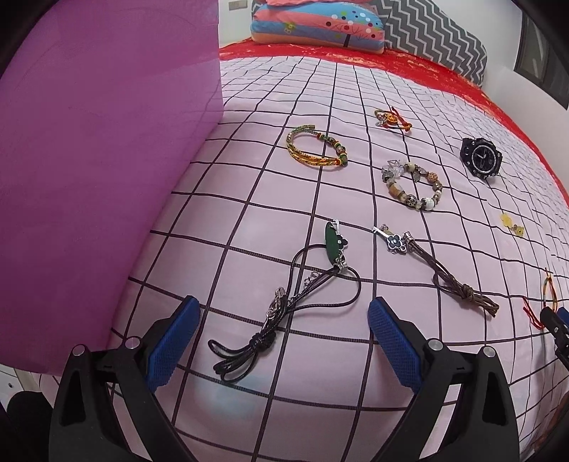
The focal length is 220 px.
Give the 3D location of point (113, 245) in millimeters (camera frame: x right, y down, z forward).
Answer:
(-100, 5, 99)

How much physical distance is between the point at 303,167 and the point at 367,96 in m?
0.25

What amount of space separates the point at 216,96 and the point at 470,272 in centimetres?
29.1

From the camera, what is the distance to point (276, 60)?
447 mm

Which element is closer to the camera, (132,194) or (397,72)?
(132,194)

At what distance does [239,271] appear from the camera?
0.12 meters

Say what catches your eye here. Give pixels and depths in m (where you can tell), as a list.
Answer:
- key charm (438, 269): 0.121 m
- tall purple bin (107, 141)
- green pendant (302, 295): 0.117 m
- gold braided bracelet (315, 150)
- pink checked bedspread (248, 198): 0.156 m
- beaded bracelet (413, 185)

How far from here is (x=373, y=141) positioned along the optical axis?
0.679 feet

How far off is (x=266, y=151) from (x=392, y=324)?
0.17 meters

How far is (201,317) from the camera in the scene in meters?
0.11

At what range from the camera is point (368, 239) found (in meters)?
0.14

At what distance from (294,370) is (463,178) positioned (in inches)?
10.34

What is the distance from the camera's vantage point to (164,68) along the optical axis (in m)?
0.09

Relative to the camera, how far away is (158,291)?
115 mm

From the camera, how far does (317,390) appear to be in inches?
3.56

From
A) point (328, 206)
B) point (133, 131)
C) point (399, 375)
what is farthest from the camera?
point (328, 206)

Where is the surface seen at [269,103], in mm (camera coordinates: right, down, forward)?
(-20, -177, 250)

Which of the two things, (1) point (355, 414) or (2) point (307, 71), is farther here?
(2) point (307, 71)
